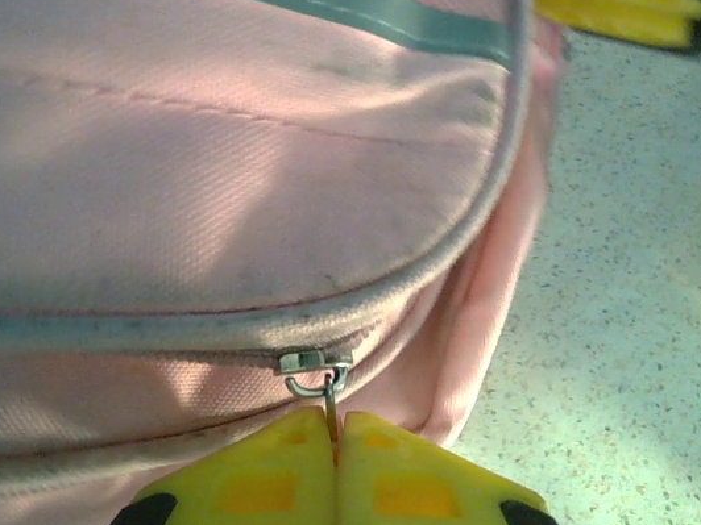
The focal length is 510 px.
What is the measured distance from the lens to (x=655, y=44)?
5.83 inches

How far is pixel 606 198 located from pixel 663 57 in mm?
101

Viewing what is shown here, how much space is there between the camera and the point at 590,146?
0.269 metres

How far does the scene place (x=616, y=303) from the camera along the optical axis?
261 millimetres

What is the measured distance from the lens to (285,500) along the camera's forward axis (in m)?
0.072

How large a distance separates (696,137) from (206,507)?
0.336 metres

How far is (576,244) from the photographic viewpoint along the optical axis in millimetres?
257

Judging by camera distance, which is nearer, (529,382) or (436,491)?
(436,491)

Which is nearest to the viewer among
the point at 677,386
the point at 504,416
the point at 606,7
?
the point at 606,7

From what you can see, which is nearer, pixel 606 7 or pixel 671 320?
pixel 606 7

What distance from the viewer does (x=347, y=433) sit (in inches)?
3.27

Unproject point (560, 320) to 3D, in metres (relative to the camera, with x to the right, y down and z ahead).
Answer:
(0.100, 0.028, 0.248)

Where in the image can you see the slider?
[312,365]

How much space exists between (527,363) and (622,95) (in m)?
0.159

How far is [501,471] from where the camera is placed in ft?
0.742

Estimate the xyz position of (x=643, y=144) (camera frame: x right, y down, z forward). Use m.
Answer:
(0.160, -0.065, 0.283)

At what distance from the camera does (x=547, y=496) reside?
0.764 ft

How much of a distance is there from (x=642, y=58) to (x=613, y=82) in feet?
0.096
